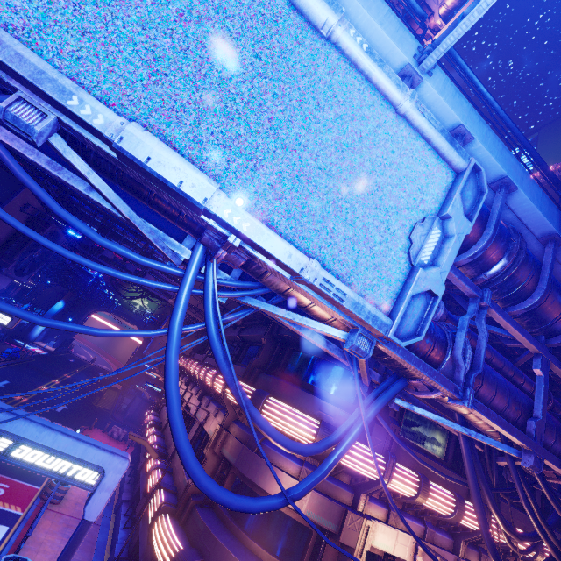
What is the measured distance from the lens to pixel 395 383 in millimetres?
5828

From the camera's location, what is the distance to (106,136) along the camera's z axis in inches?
99.9

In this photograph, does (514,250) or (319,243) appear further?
(514,250)

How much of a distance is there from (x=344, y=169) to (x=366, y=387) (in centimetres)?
504

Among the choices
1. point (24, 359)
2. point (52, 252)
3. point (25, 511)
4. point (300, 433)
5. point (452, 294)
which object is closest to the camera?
point (452, 294)

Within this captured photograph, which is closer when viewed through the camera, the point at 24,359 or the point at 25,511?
the point at 25,511

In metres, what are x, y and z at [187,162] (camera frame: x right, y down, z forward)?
(-0.92, -1.16, 2.77)

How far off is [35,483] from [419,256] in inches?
909

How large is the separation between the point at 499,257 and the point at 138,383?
218 feet

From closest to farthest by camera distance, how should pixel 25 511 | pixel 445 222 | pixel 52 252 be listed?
pixel 445 222 → pixel 25 511 → pixel 52 252

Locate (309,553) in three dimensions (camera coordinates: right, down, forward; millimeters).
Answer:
(835, 7768, 7980)

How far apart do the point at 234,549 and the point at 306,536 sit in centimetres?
210

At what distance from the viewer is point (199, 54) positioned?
301cm

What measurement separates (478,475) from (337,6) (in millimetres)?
9524

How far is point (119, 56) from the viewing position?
8.98 ft

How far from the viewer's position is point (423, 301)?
390 centimetres

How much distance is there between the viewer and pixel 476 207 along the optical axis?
4.27 m

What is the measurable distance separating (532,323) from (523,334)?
0.56m

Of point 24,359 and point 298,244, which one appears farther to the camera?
point 24,359

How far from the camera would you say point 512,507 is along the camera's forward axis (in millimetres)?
11375

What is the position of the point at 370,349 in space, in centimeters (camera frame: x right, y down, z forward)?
(140, 107, 437)

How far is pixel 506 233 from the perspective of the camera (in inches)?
231

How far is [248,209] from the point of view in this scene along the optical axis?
3141 mm
